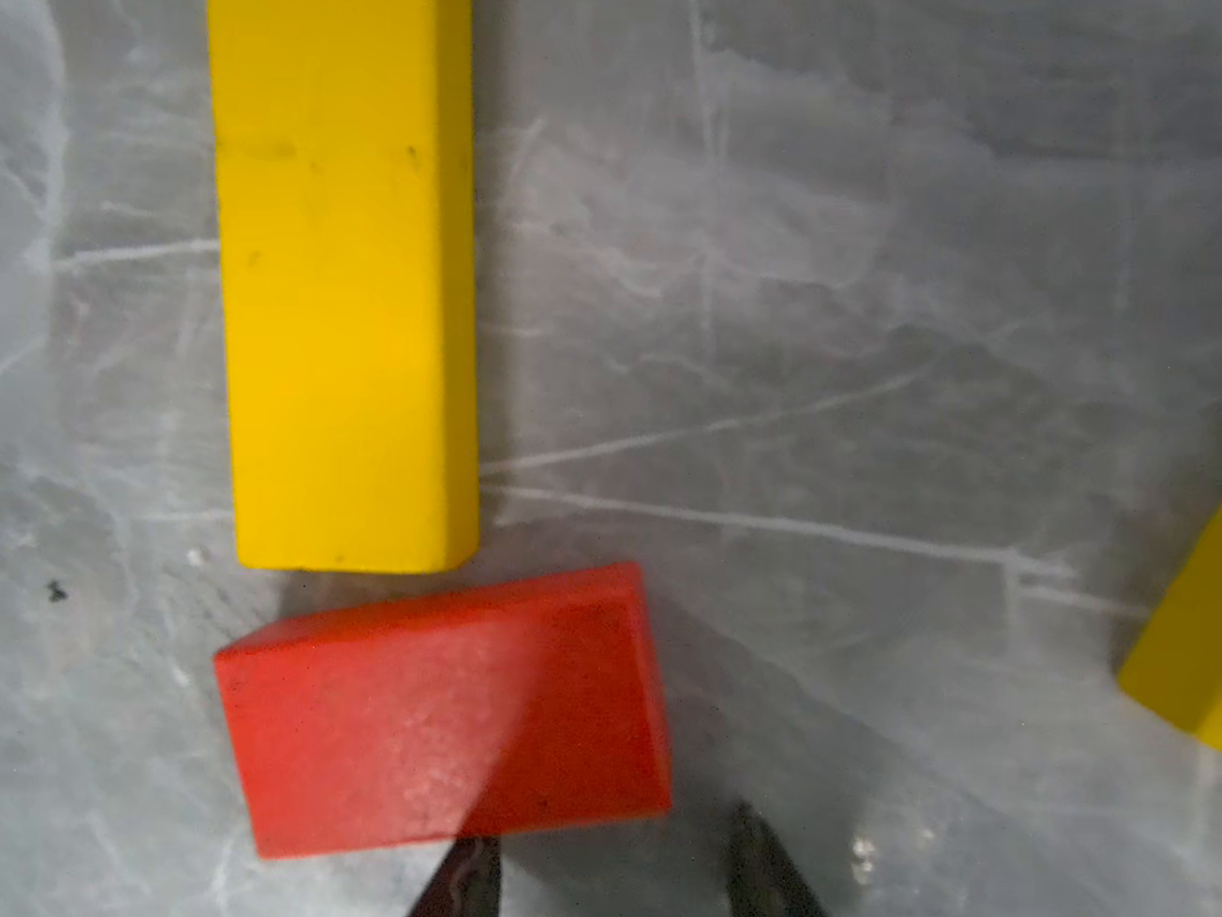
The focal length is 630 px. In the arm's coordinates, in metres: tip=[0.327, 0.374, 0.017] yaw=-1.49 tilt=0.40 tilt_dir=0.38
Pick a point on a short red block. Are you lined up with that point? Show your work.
Short red block: at (448, 717)
Where the gripper would land: (592, 842)
Error right in the image ≈ -0.018 m
Error up in the image ≈ 0.025 m
Image right, in the arm's axes = (cos(yaw), sin(yaw)) = (cos(-1.49), sin(-1.49)) = (0.081, -0.997)
Image up, in the arm's axes = (-sin(yaw), cos(yaw)) = (0.997, 0.081)
Move = error right * image right + error up * image up = -0.018 * (0.081, -0.997) + 0.025 * (0.997, 0.081) = (0.023, 0.020) m
Target = tip + move = (0.327, 0.374) + (0.023, 0.020) = (0.350, 0.394) m
Length of the move = sqrt(0.023^2 + 0.020^2) = 0.030 m
Lined up (within 0.02 m)? 0.030 >= 0.02, so no
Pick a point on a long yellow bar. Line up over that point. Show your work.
Long yellow bar: at (344, 266)
Where the gripper would land: (592, 842)
Error right in the image ≈ -0.029 m
Error up in the image ≈ 0.079 m
Image right, in the arm's axes = (cos(yaw), sin(yaw)) = (cos(-1.49), sin(-1.49)) = (0.081, -0.997)
Image up, in the arm's axes = (-sin(yaw), cos(yaw)) = (0.997, 0.081)
Move = error right * image right + error up * image up = -0.029 * (0.081, -0.997) + 0.079 * (0.997, 0.081) = (0.076, 0.035) m
Target = tip + move = (0.327, 0.374) + (0.076, 0.035) = (0.403, 0.409) m
Length of the move = sqrt(0.076^2 + 0.035^2) = 0.084 m
Lined up before the move (within 0.02 m)? 0.084 >= 0.02, so no
